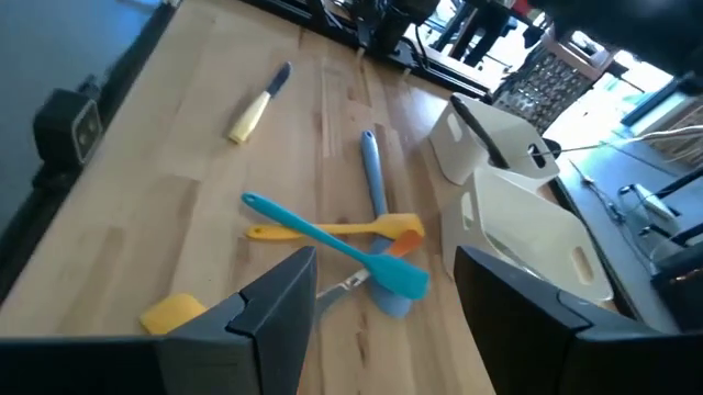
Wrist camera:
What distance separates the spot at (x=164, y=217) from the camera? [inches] 12.5 in
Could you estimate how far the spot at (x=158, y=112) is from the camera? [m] 0.388 m
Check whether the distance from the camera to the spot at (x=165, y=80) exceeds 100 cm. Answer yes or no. no
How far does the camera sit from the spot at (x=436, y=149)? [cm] 59.4 cm
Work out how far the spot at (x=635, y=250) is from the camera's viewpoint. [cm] 272.4 cm
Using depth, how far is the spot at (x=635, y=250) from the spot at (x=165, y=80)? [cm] 335.0 cm
